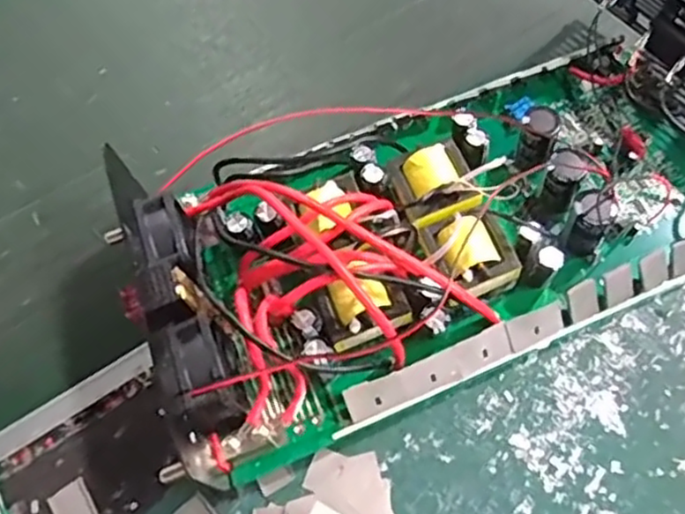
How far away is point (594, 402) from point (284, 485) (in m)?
0.17

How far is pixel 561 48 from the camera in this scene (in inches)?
18.44

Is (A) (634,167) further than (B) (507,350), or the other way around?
(A) (634,167)

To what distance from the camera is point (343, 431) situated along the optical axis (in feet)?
1.20

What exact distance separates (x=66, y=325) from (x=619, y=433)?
1.095 ft

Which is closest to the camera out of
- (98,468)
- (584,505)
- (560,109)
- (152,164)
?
(584,505)

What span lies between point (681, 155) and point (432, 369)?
8.68 inches

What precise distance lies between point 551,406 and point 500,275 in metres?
0.08

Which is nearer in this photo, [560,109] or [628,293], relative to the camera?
[628,293]

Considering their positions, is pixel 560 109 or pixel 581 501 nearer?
pixel 581 501

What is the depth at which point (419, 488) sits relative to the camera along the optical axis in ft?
1.19

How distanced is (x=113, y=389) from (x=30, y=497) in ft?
0.21

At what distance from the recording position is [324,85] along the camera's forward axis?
483mm

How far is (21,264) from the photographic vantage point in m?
0.46

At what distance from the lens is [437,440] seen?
36.9cm

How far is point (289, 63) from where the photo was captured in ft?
1.62

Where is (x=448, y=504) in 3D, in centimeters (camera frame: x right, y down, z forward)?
(5.7, 12.9, 35.6)

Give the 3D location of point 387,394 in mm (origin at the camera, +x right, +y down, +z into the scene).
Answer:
(25, 73, 363)

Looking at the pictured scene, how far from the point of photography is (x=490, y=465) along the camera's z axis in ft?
1.18

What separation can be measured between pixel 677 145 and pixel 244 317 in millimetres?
295

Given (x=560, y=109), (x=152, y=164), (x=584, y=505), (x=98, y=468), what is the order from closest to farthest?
(x=584, y=505) → (x=98, y=468) → (x=560, y=109) → (x=152, y=164)

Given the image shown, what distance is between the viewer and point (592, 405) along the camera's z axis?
361 mm

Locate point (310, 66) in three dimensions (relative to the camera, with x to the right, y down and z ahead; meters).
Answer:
(-0.022, -0.142, 0.491)
